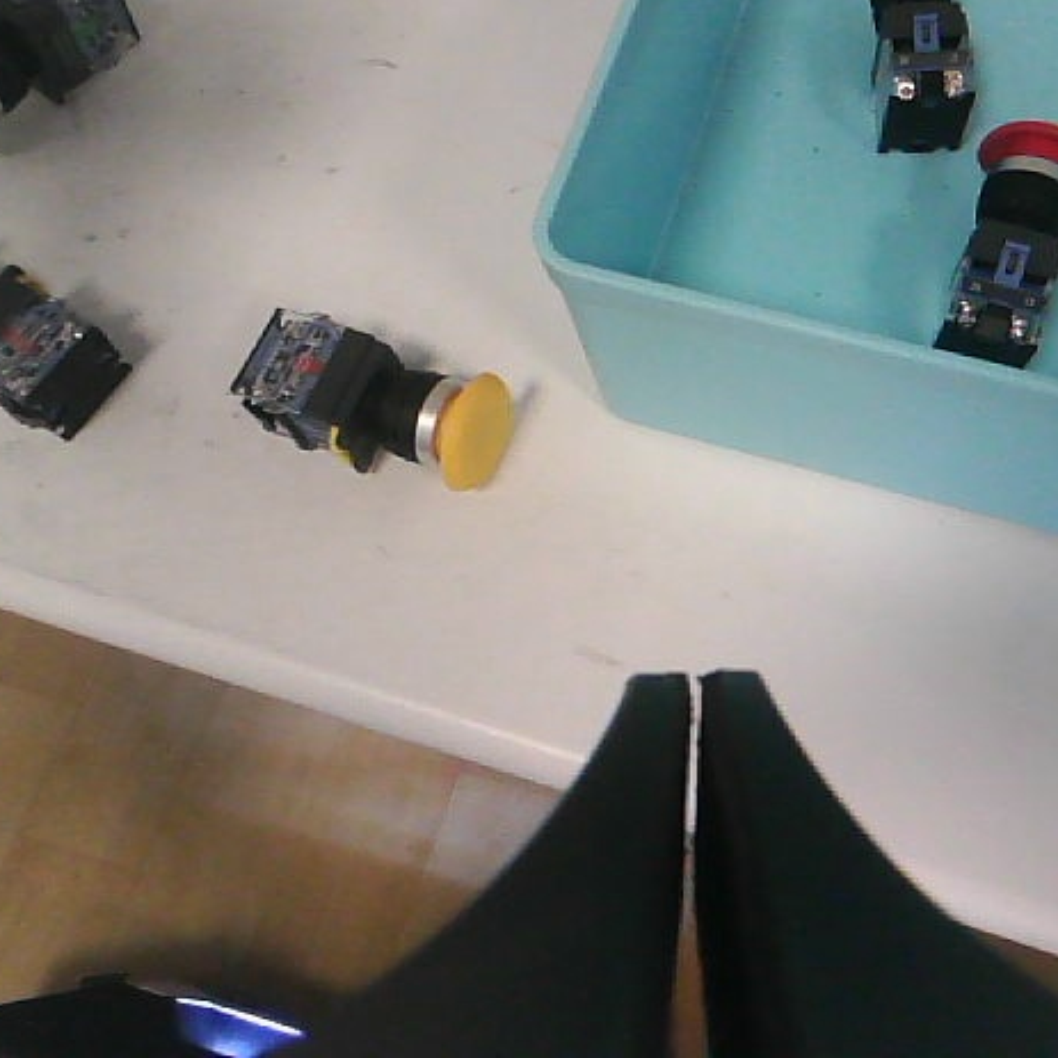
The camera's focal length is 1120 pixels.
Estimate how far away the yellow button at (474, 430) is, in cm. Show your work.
True size ≈ 3.6 cm
Edges: (474, 380), (474, 487)
Size in pixels = 487 - 380 = 107 px
Depth = focal length * true size / size in pixels = 1120 * 3.6 / 107 = 37.7 cm
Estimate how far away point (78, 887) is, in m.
1.047
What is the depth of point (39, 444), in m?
0.383
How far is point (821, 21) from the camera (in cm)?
44.9
